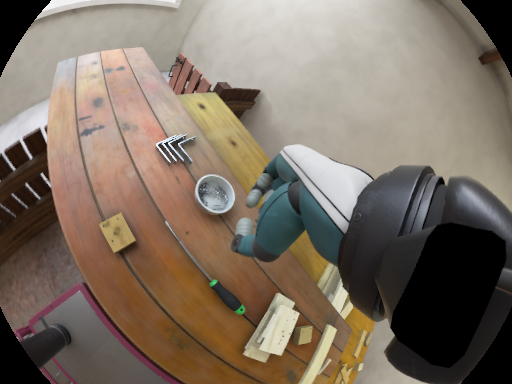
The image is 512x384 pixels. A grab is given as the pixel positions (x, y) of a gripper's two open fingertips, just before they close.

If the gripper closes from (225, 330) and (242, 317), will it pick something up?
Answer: No

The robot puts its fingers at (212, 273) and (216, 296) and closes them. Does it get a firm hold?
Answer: No

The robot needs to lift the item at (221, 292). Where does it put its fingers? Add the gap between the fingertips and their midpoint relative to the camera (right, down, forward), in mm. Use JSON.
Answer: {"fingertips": [[202, 296], [228, 279]], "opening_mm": 67, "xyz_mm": [-80, 192, 296]}

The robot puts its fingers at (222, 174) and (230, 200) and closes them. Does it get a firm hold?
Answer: No

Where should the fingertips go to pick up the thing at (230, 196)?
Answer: [[200, 177], [217, 205]]

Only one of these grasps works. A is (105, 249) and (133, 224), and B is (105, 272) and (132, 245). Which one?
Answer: A

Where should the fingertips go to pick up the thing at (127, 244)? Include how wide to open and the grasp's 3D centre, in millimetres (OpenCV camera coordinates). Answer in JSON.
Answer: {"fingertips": [[103, 243], [132, 224]], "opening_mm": 73, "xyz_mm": [-255, 77, 233]}

